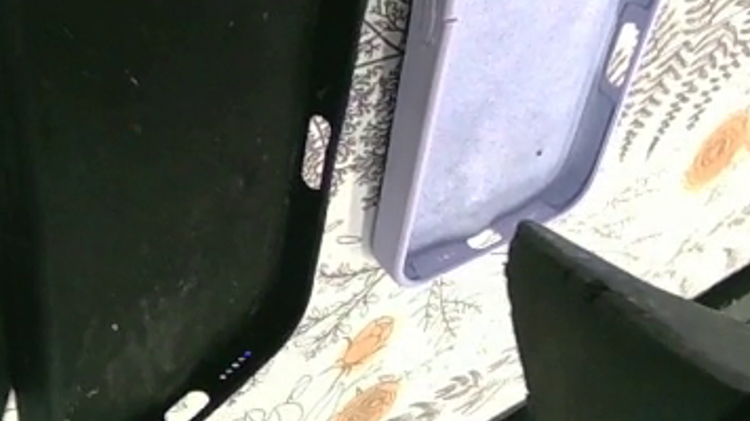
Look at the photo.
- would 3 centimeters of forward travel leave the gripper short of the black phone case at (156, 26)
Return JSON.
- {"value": false}
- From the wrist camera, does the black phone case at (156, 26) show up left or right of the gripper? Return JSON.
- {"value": "left"}
